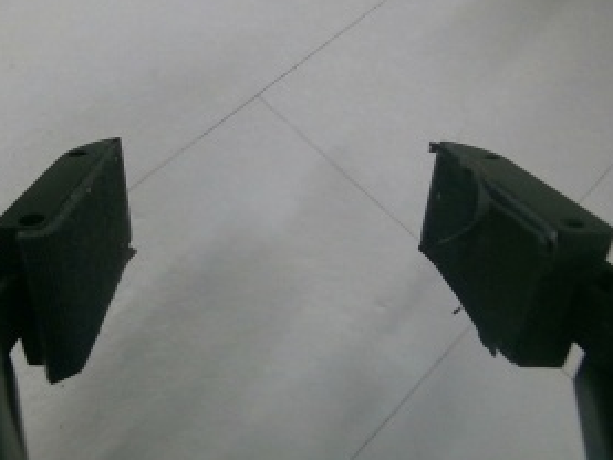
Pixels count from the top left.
| the spot at column 233, row 268 camera range | 132 mm |
| depth offset the spot at column 253, row 136 relative to the spot at column 107, row 390 | 33 mm |
| sensor-to-spot at column 144, row 151 distance | 142 mm |
| which farther the spot at column 483, row 248 vs the spot at column 361, row 184 | the spot at column 361, row 184 |
| depth at the spot at column 377, row 352 | 129 mm |
| dist the spot at column 144, row 151 to the spot at column 107, row 390 | 70 mm |
